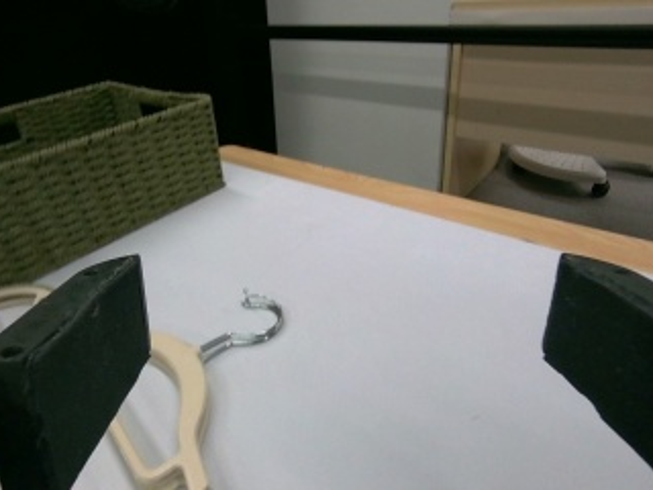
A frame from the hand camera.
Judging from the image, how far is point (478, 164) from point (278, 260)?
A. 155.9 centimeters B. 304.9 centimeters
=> A
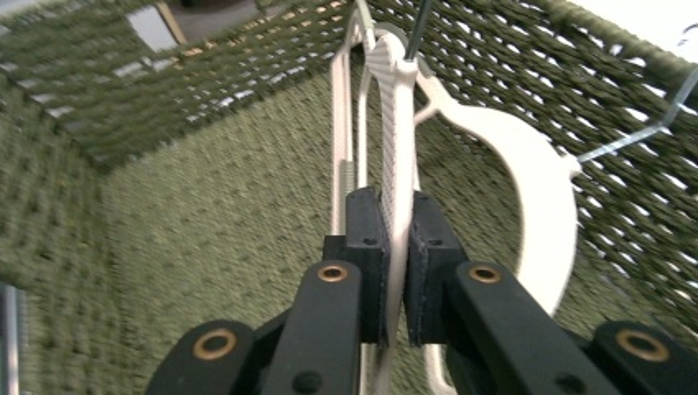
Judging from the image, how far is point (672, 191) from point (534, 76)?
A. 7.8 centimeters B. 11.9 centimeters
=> A
